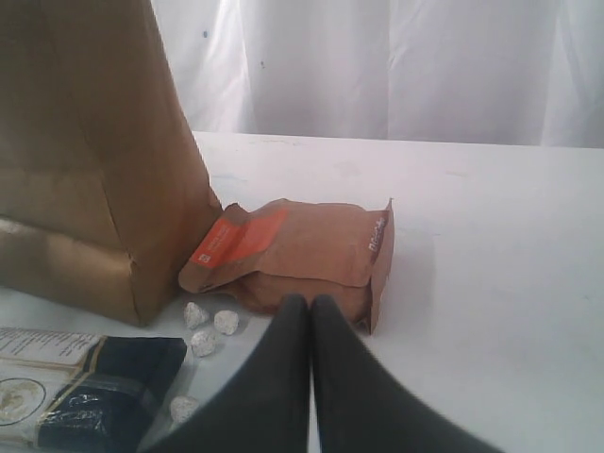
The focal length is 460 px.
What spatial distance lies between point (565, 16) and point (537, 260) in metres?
0.43

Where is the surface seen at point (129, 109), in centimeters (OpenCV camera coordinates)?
(-12.1, -6.8, 32.9)

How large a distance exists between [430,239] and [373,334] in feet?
0.50

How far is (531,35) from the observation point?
701 millimetres

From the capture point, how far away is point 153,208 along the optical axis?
14.65 inches

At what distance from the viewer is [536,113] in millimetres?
754

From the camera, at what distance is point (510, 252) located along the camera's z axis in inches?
18.00

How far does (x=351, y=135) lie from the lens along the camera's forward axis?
826mm

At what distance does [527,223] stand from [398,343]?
9.31 inches

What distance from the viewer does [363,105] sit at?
79.7 centimetres

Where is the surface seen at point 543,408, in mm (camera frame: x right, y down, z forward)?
(158, 132, 308)

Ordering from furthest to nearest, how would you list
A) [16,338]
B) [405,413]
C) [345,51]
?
[345,51], [16,338], [405,413]

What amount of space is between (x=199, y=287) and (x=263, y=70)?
509 mm

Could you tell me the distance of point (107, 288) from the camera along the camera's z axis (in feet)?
1.24

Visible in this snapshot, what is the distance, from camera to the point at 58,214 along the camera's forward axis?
0.35 meters

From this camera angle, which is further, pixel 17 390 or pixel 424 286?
pixel 424 286

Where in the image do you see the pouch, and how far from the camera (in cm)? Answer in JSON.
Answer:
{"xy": [293, 250], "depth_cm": 39.4}

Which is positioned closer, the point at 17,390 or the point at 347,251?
the point at 17,390
